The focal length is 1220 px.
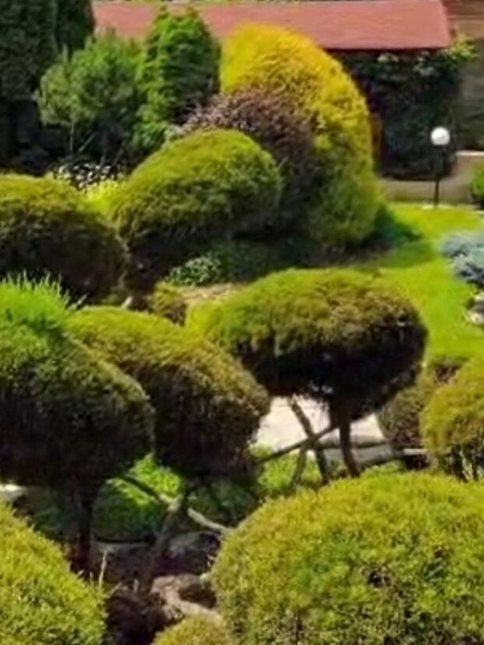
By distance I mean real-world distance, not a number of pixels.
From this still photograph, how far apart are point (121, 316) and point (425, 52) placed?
579 centimetres

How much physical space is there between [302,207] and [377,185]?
90 cm

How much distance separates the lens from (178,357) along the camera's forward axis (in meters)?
2.15

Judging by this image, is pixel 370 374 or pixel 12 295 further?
pixel 370 374

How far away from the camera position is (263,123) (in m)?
6.65

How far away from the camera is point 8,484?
7.03ft

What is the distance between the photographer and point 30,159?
707cm

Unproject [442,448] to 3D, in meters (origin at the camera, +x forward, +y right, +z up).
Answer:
(2.27, 0.36, -0.23)

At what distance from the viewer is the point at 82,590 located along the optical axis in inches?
55.3

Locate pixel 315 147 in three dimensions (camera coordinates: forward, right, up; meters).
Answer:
(6.70, 0.40, 0.96)

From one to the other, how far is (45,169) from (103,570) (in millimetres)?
4897

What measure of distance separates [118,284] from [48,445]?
3.95 ft

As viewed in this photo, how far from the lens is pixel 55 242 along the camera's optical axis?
105 inches

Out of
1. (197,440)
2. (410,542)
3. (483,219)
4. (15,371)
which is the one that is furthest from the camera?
(483,219)

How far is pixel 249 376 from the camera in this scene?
231 cm

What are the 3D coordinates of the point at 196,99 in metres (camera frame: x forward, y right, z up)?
(6.94, -0.26, 1.28)

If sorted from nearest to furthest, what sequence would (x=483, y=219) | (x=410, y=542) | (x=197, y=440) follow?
1. (x=410, y=542)
2. (x=197, y=440)
3. (x=483, y=219)

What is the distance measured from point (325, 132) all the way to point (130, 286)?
3.65m

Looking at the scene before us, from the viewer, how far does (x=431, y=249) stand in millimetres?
6682

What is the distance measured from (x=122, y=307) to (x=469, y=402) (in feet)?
3.23

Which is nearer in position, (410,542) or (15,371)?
(410,542)

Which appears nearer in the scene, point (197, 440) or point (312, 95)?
point (197, 440)

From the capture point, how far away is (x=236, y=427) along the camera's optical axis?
2.18 metres
